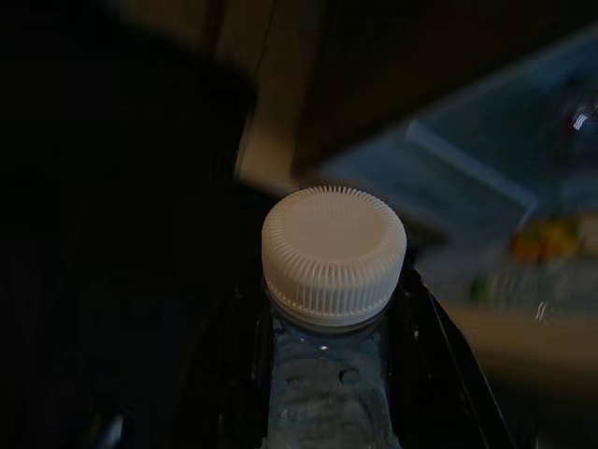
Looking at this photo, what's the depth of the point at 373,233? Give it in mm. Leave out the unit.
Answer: 71
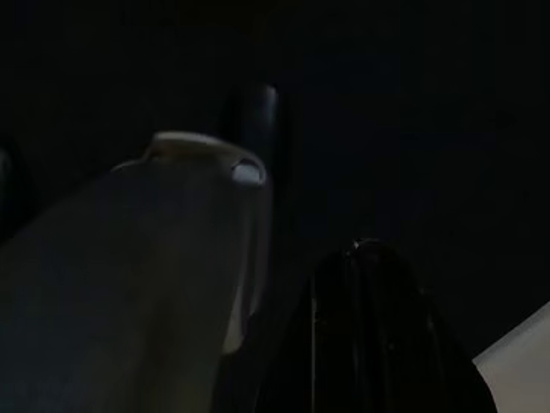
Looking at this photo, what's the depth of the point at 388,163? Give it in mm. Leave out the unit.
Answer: 659
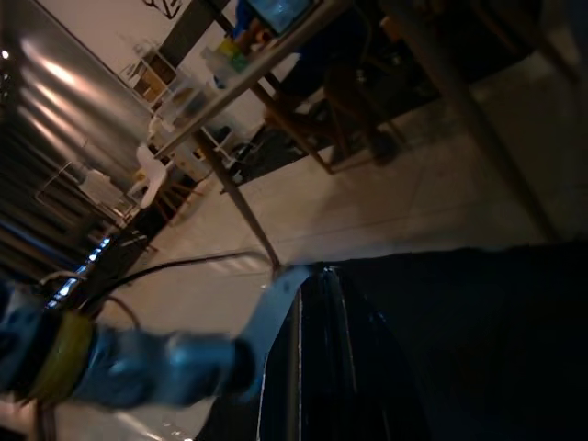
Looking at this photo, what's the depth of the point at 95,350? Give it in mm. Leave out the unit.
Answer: 268
